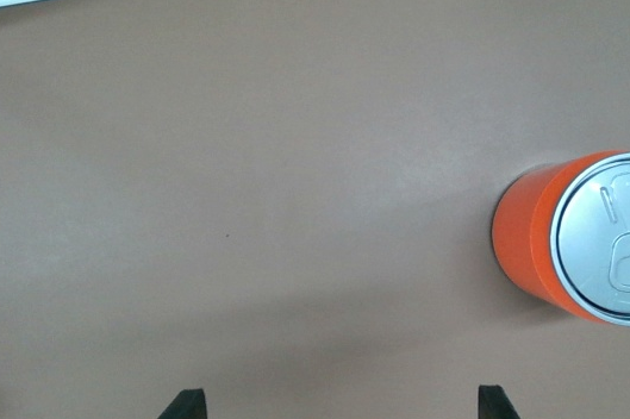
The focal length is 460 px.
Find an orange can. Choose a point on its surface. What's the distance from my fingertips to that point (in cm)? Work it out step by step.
Where the fingertips would meet: at (343, 395), depth ≈ 16.4 cm
Orange can: at (612, 235), depth ≈ 43.4 cm
Forward = object depth - fingertip depth = 43.4 - 16.4 = 27.0 cm
Right of the fingertips ≈ 23.7 cm
Down from the fingertips ≈ -5.3 cm
Distance = √(forward² + right² + down²) = √(27.0² + 23.7² + (-5.3)²) = 36.3 cm
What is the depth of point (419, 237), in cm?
64.3
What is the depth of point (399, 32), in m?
0.635
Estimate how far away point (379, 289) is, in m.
0.647
